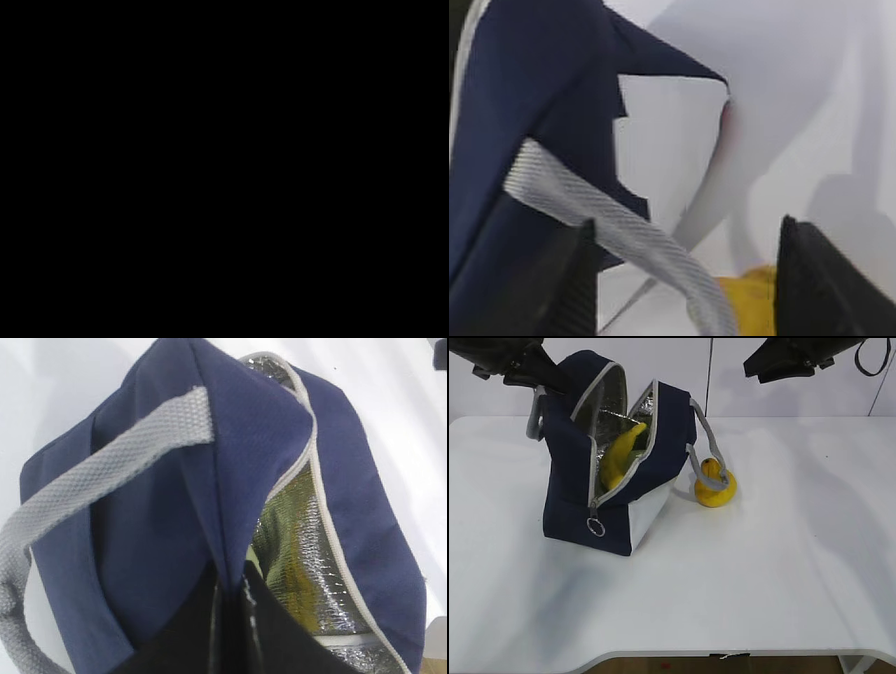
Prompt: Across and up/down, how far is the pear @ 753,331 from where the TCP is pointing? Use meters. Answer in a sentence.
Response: Move the gripper 0.033 metres to the right and 0.120 metres down.

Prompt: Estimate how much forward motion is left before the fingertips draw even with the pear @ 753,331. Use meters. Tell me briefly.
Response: Close to 0.116 metres.

